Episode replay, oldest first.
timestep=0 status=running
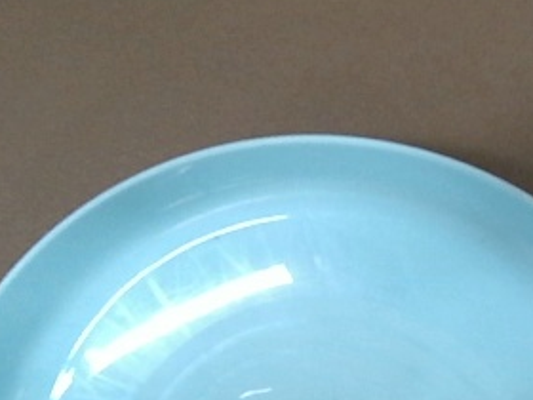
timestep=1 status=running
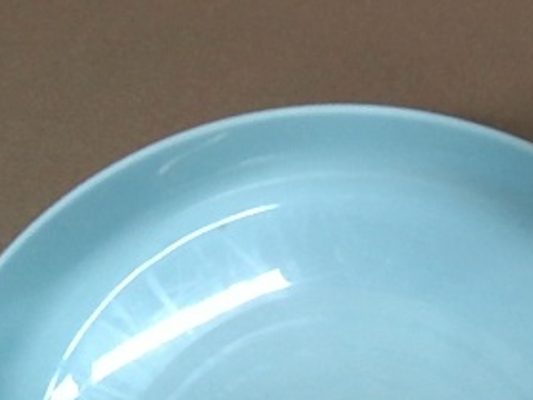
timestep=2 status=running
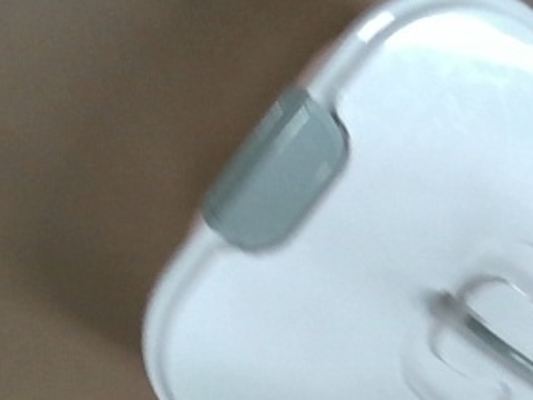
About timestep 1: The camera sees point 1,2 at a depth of 18.4 cm.
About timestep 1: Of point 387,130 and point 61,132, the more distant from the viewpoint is point 61,132.
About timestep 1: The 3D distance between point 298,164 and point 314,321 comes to 3.2 cm.
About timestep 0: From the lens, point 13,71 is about 20.3 cm away.
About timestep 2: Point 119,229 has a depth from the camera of 45.8 cm.
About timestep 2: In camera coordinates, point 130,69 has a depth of 43.6 cm.
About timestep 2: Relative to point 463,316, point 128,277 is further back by 13.4 cm.
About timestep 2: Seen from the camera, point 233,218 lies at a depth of 30.0 cm.
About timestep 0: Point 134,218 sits 17.8 cm from the camera.
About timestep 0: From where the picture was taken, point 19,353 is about 18.2 cm away.
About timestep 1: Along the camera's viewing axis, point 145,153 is 15.5 cm out.
